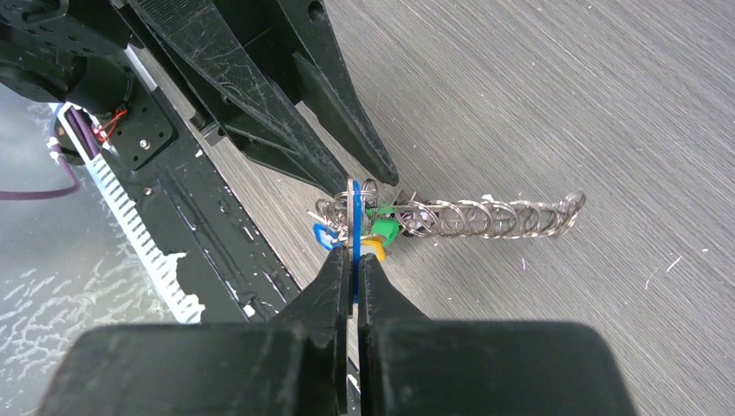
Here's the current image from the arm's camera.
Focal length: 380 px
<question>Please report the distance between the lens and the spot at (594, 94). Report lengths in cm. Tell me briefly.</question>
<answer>From the lens, the spot at (594, 94) is about 33 cm away.</answer>
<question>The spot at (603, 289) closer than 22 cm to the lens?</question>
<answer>No</answer>
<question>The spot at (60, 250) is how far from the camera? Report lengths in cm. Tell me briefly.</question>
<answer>The distance between the lens and the spot at (60, 250) is 43 cm.</answer>
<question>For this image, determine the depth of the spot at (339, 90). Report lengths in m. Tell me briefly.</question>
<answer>The range from the camera to the spot at (339, 90) is 0.16 m.</answer>
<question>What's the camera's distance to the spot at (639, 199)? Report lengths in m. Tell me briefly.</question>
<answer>The spot at (639, 199) lies at roughly 0.31 m from the camera.</answer>
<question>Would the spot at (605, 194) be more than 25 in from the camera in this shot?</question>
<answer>No</answer>
